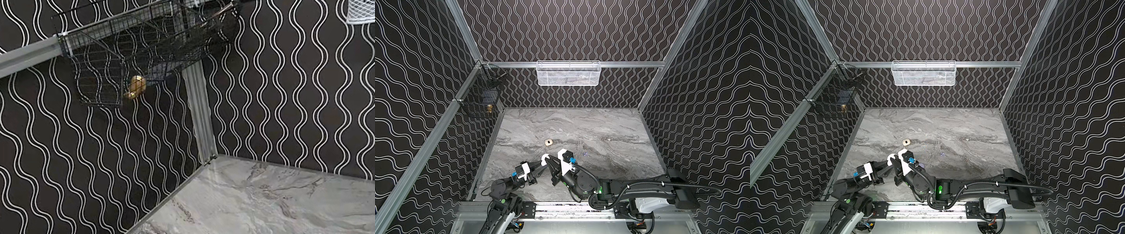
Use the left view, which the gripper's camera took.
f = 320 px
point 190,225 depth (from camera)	0.64 meters
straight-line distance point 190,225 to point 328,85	0.39 meters
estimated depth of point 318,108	0.74 meters
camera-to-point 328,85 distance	0.71 meters
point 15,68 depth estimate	0.48 meters
